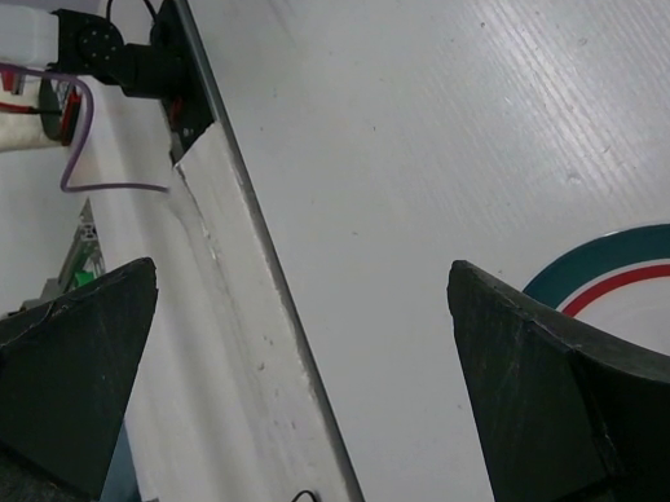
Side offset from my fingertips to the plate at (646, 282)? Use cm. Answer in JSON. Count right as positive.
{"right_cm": 15.9}
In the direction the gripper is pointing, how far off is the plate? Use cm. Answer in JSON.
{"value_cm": 4.5}
